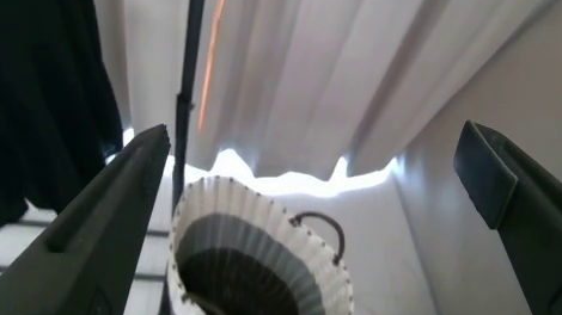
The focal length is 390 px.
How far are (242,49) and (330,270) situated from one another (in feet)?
1.95

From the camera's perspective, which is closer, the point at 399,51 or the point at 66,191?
the point at 66,191

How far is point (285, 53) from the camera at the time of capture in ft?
3.39

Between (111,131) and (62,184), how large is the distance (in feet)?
0.55

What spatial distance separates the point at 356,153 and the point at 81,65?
3.459 feet

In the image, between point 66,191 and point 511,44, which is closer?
point 66,191

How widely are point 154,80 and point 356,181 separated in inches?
36.12

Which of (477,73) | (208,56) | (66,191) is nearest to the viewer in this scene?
(66,191)

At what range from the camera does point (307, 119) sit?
1.26 metres

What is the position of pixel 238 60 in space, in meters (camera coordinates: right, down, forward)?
(-0.113, -0.263, 1.038)

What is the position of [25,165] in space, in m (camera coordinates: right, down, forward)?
(-0.440, 0.013, 0.667)

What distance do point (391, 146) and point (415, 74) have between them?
375mm

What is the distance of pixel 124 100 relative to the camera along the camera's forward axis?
117.3 centimetres

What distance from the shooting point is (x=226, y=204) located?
3.336ft

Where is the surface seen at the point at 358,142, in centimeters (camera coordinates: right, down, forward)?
(29.0, -5.7, 145.1)

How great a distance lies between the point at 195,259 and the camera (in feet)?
3.60

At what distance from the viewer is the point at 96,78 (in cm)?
72.7

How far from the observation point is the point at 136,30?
0.95 metres

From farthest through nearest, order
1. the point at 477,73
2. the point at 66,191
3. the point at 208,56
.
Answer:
the point at 477,73, the point at 208,56, the point at 66,191

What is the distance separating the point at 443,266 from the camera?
4.589ft

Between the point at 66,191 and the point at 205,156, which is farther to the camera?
the point at 205,156

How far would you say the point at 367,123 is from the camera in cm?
136.8

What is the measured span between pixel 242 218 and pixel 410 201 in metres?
0.84
